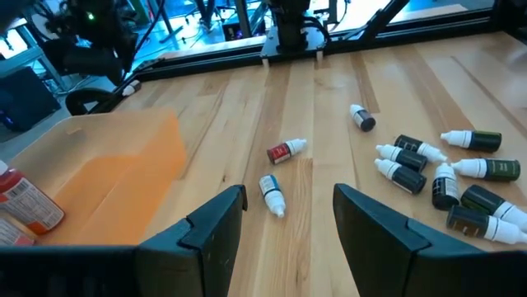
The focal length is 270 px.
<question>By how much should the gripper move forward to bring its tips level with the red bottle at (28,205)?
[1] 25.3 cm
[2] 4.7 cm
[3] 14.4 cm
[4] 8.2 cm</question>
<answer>3</answer>
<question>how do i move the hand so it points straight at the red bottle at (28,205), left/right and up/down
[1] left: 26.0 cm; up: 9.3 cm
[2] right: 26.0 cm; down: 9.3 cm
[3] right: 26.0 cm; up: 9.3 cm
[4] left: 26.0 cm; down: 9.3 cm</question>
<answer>4</answer>
